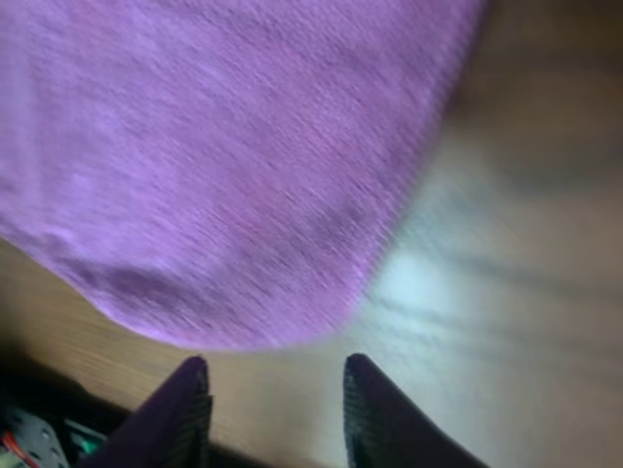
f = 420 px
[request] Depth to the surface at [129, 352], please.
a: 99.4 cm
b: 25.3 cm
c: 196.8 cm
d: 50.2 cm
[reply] b: 25.3 cm
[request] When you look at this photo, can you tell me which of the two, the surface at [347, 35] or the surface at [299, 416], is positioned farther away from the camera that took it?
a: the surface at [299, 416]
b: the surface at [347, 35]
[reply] a: the surface at [299, 416]
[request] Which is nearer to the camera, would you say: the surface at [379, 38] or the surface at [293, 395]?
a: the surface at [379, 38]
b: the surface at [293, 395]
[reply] a: the surface at [379, 38]
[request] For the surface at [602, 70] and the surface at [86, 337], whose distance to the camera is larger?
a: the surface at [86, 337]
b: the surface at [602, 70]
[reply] a: the surface at [86, 337]
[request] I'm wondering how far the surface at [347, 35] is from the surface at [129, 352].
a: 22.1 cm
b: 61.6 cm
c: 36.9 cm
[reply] a: 22.1 cm
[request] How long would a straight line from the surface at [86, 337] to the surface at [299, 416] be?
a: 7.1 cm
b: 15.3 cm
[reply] b: 15.3 cm
